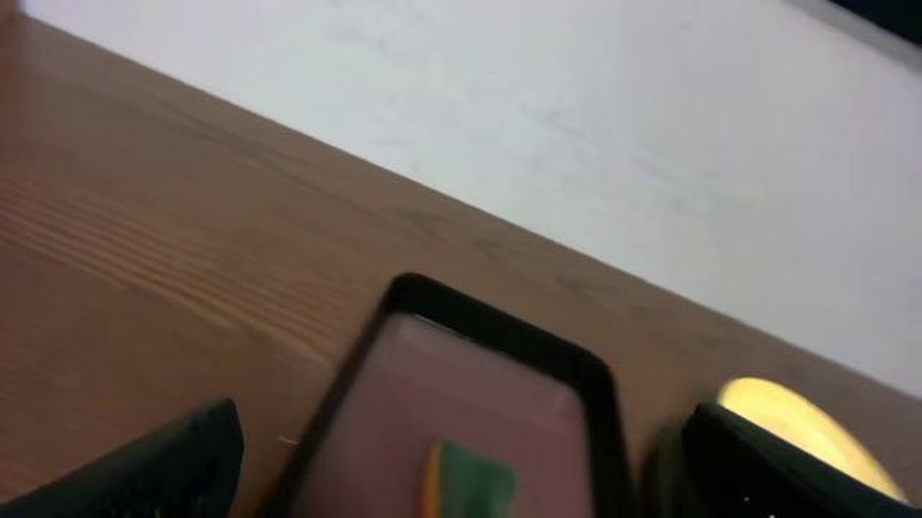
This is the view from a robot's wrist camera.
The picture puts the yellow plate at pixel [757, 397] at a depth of 17.0 inches.
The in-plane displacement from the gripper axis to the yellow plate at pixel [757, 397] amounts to 10.7 inches right and 9.2 inches down.
